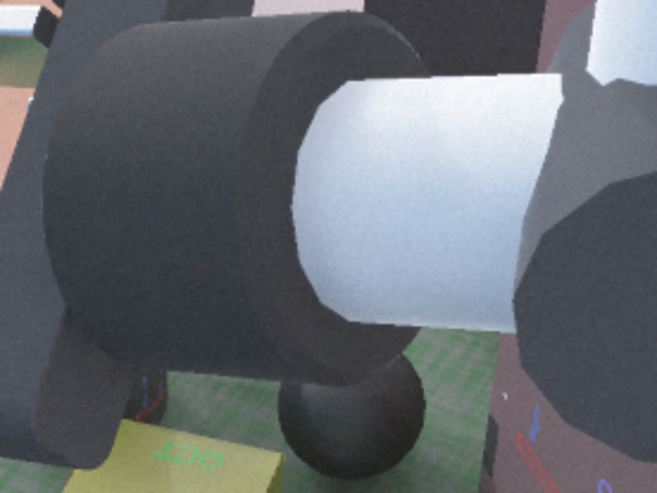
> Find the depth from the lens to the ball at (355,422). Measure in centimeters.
Approx. 84.5 cm.
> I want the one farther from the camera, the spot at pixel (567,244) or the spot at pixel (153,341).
The spot at pixel (153,341).
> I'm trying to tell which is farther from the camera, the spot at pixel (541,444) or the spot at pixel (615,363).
The spot at pixel (541,444).
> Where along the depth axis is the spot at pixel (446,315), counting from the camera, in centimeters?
Approx. 35.3 cm.
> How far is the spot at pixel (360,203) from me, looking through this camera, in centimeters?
Approx. 34.9 cm.
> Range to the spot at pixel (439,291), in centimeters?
Approx. 34.7 cm.
